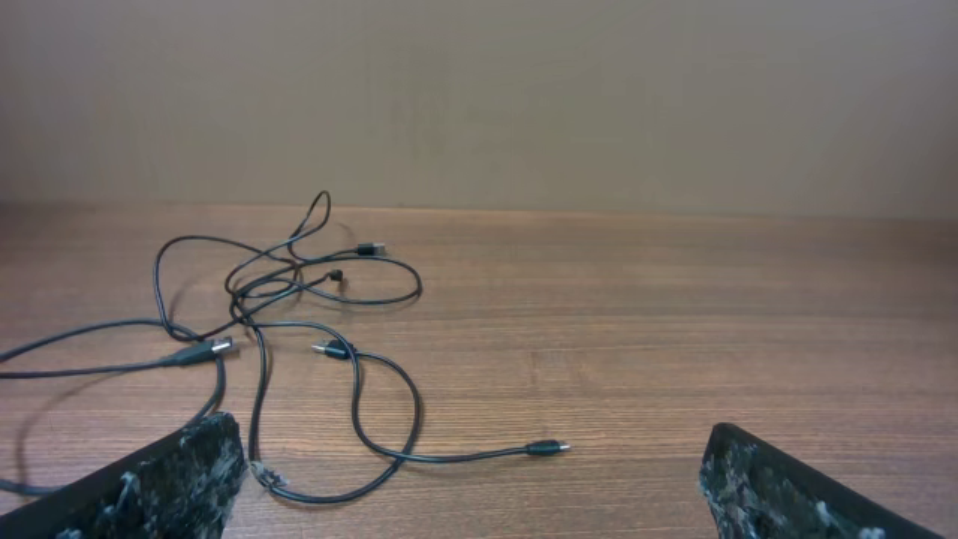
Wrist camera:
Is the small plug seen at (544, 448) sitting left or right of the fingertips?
right
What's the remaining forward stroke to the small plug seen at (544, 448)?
14.7 centimetres
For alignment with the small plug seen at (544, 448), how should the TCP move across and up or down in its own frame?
right: 3.9 centimetres; down: 15.5 centimetres
